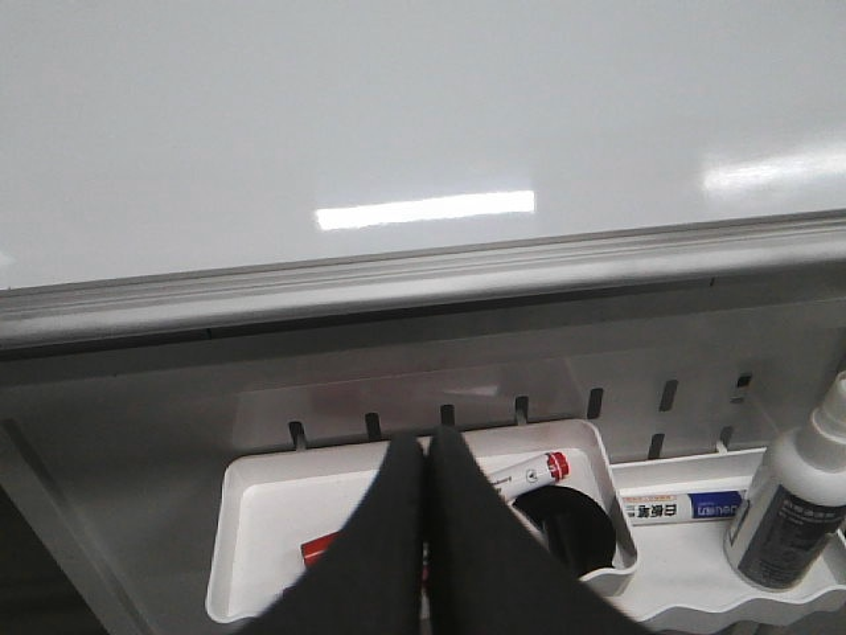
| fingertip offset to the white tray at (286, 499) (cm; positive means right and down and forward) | (-7.5, 15.3, 19.6) |
